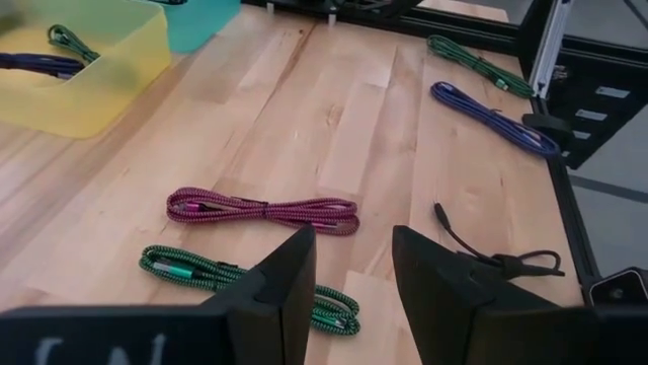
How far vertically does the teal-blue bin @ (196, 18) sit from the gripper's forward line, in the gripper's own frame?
11.7 cm up
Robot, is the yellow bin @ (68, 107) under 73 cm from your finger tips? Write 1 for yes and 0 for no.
1
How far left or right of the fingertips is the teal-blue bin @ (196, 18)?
18.6 cm left
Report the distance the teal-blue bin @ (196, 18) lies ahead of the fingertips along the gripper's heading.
~39.0 cm
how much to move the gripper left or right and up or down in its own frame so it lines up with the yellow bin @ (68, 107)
25.1 cm left and 2.0 cm up
